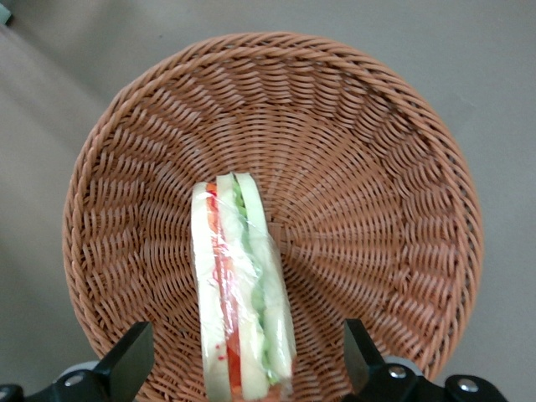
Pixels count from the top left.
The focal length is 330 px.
The basket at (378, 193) lies roughly 0.15 m from the fingertips.
Along the tool axis, the sandwich sits beyond the tool tip by 0.02 m.
